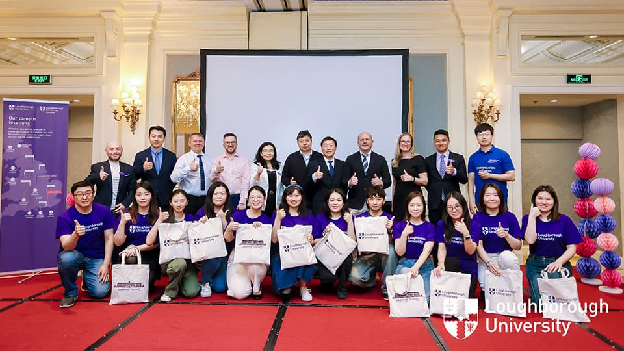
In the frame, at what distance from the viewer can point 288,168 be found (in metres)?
3.96

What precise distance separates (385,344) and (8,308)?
9.37 feet

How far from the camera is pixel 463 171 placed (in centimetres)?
376

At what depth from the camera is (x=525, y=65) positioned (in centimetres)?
491

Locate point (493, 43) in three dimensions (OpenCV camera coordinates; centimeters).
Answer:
(238, -174, 495)

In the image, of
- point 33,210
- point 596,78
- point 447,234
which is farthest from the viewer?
point 596,78

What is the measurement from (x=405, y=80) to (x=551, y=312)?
3085 millimetres

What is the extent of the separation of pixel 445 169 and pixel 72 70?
4881 mm

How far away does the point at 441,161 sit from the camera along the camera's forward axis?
3838 millimetres

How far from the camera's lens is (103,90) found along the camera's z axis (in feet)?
16.4

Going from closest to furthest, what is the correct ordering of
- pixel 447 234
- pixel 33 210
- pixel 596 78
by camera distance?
pixel 447 234 → pixel 33 210 → pixel 596 78

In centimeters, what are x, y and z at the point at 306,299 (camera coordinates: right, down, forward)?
(-5, 101, 308)

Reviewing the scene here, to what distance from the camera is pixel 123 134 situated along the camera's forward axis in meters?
5.03

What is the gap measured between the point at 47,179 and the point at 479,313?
176 inches

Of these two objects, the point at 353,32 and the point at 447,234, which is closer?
the point at 447,234

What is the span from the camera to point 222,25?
5.19 m

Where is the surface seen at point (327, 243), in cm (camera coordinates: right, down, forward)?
(13, 56, 312)

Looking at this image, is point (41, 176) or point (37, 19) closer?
point (41, 176)

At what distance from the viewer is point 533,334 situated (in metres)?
2.41

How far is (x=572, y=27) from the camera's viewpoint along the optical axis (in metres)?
4.87

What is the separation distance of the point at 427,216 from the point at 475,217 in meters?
1.77

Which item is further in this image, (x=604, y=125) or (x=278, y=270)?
(x=604, y=125)

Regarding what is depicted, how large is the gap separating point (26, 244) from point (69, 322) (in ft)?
6.79
